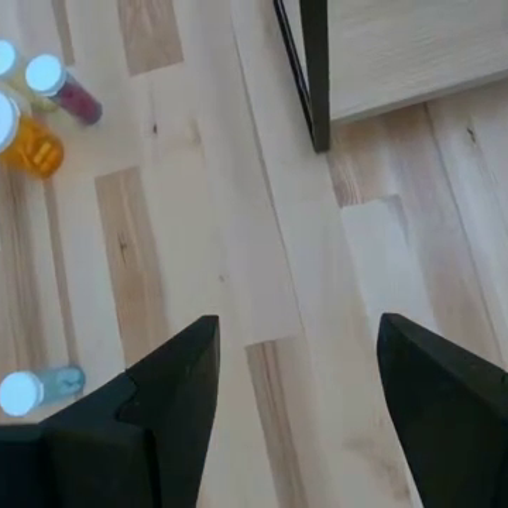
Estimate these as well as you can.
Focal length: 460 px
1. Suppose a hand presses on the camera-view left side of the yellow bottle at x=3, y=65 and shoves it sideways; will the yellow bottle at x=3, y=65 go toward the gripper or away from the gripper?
Toward the gripper
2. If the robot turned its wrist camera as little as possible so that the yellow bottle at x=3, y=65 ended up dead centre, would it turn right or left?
Left
